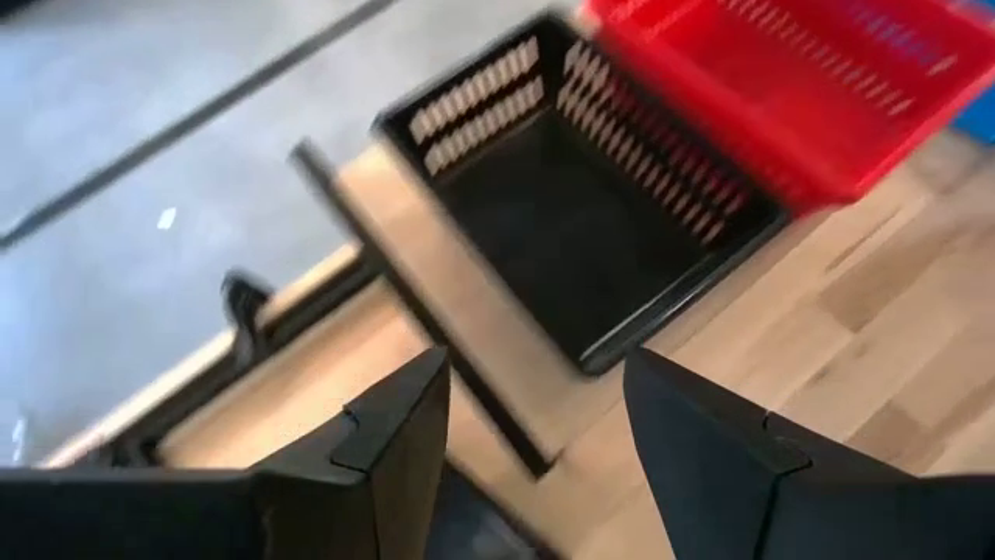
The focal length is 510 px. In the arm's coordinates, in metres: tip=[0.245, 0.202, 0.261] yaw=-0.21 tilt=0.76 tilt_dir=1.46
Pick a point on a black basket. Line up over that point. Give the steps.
Black basket: at (583, 220)
Going straight down, the gripper lands at: (551, 438)
Gap right in the image ≈ 0.022 m
Gap up in the image ≈ 0.114 m
Image right, in the arm's axes = (cos(yaw), sin(yaw)) = (cos(-0.21), sin(-0.21)) = (0.978, -0.208)
Image up, in the arm's axes = (-sin(yaw), cos(yaw)) = (0.208, 0.978)
Move = gap right × image right + gap up × image up = 0.022 × (0.978, -0.208) + 0.114 × (0.208, 0.978) = (0.045, 0.107) m
New position = tip + move = (0.245, 0.202) + (0.045, 0.107) = (0.290, 0.309) m
Distance to move = √(0.045² + 0.107²) = 0.116 m
Lined up before moving (within 0.02 m)? 0.116 ≥ 0.02, so no
